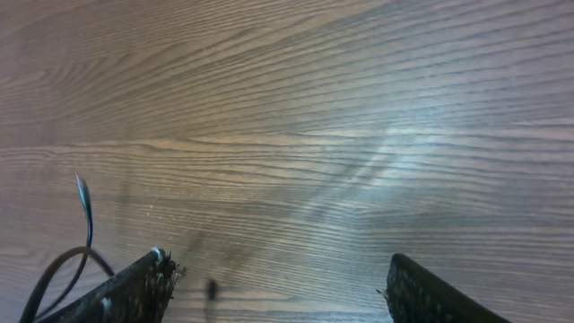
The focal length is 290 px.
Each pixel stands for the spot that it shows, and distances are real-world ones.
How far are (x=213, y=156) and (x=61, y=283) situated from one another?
0.318 m

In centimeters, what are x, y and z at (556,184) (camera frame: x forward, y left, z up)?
(21.6, -20.3, -1.8)

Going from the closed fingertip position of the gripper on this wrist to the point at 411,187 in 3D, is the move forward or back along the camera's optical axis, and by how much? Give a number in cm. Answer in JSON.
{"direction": "forward", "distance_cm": 15.8}

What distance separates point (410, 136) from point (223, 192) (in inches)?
7.83

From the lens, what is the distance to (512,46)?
23.0 cm

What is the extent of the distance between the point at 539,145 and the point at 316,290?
0.222 meters

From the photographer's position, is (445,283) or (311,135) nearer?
(445,283)

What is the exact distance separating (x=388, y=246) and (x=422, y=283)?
19.9cm

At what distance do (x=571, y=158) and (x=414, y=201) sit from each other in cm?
11.2

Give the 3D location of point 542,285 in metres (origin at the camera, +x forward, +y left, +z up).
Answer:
(0.216, -0.193, -0.094)

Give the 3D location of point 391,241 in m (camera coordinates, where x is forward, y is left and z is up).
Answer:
(0.256, -0.095, -0.072)

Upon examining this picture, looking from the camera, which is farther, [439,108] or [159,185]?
[159,185]

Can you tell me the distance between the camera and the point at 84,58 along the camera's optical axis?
0.425 m

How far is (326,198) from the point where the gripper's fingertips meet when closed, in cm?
19.0

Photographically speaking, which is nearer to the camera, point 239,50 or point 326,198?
point 326,198

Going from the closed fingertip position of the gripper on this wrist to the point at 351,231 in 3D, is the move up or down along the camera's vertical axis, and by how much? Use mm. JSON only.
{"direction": "down", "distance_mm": 32}

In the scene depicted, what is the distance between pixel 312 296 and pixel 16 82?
1.923 feet

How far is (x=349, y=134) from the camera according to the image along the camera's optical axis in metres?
0.275

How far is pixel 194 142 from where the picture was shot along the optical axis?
1.122 feet

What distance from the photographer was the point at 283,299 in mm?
291

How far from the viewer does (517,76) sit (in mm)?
228

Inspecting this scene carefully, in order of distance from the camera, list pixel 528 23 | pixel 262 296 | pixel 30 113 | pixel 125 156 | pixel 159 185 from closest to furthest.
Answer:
pixel 528 23 < pixel 262 296 < pixel 159 185 < pixel 125 156 < pixel 30 113

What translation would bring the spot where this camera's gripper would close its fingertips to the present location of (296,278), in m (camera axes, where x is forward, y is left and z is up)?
(0.193, -0.012, -0.083)

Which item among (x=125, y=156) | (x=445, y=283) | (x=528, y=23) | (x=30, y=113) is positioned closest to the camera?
(x=445, y=283)

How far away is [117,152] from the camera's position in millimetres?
388

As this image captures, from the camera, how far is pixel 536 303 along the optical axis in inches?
8.52

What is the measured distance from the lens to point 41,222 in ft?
1.455
